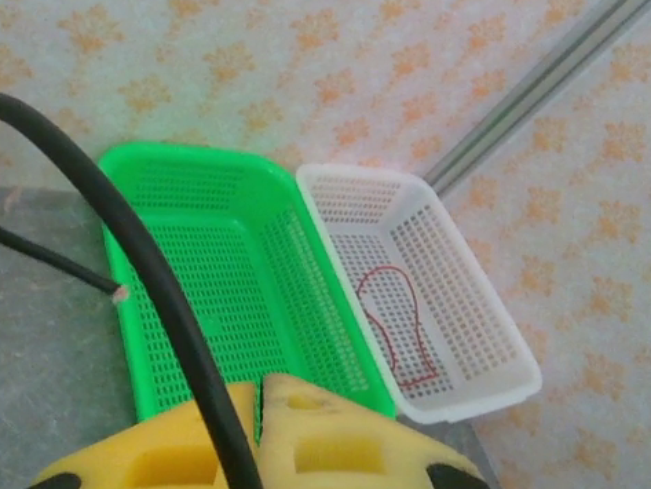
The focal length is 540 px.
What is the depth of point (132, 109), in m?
0.579
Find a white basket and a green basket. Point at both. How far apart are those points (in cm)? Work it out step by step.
White basket: pixel (376, 216), depth: about 85.5 cm
Green basket: pixel (227, 216), depth: about 72.3 cm
Offset across the image: about 22.6 cm
Depth offset = 85.5 - 72.3 = 13.2 cm
Distance = sqrt(offset across the image^2 + depth offset^2) = sqrt(22.6^2 + 13.2^2) = 26.2 cm
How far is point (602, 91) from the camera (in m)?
0.664
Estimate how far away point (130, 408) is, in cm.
51.8
